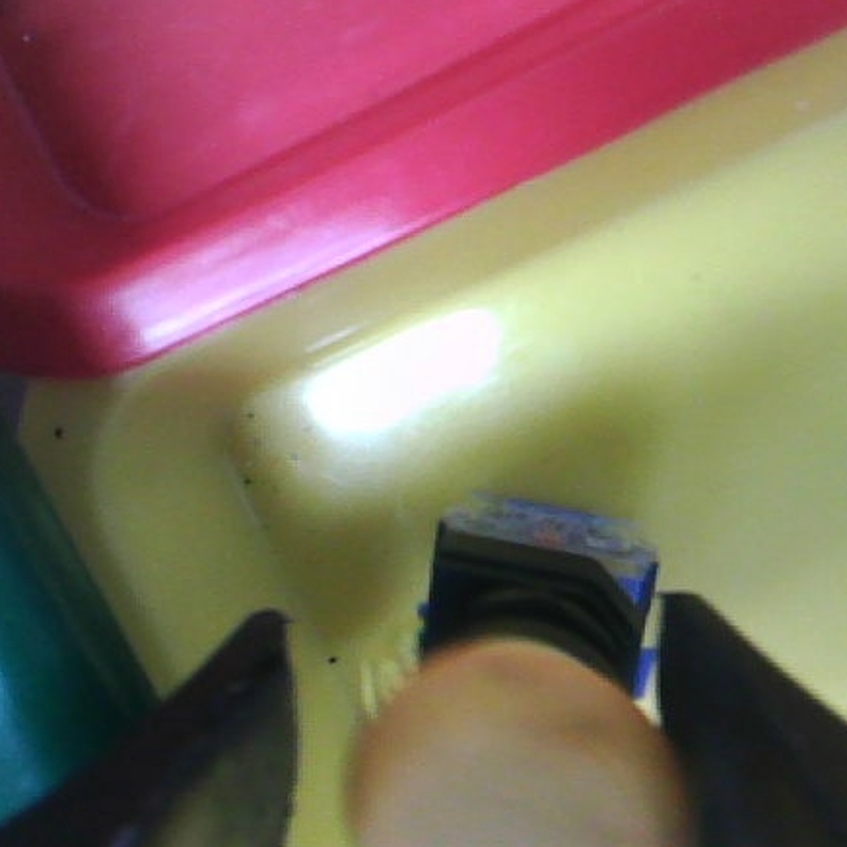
Which side, left or right, should the arm veer to avoid clipping the red tray near x=119, y=158?
[1] right [2] left
Answer: 1
Would you need to add to the red tray near x=119, y=158's x-coordinate to reach the centre's x?
[1] yes [2] no
Answer: 1
